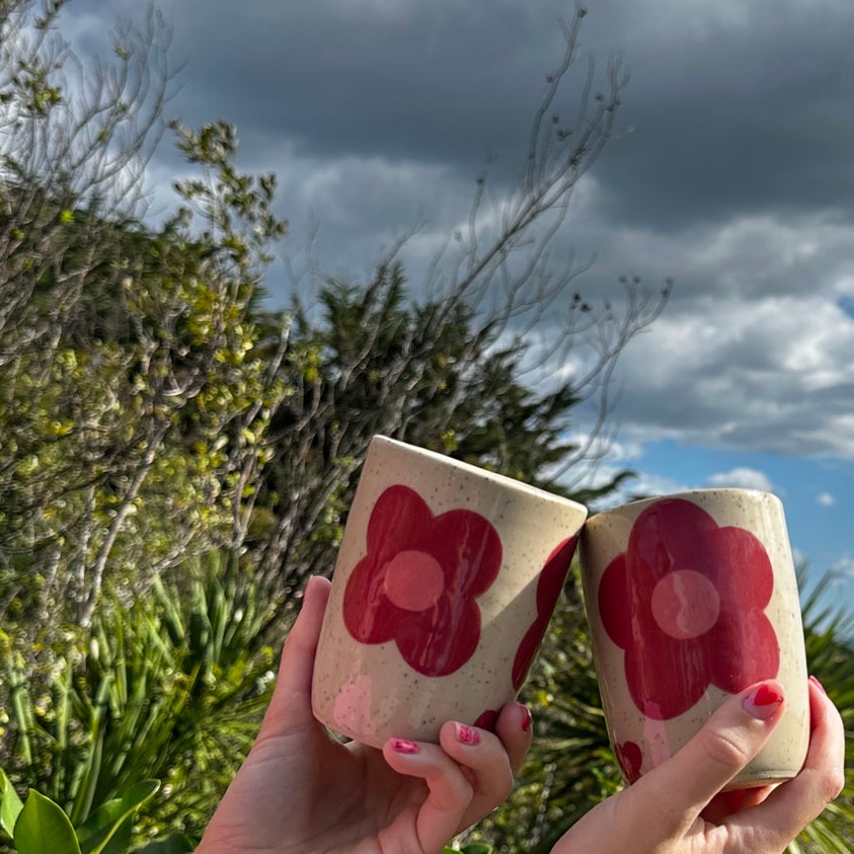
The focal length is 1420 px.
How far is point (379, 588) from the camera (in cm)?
51.8
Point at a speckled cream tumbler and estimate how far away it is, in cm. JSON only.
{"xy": [439, 595], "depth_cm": 51.2}
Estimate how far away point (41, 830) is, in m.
0.572
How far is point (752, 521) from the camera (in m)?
0.522
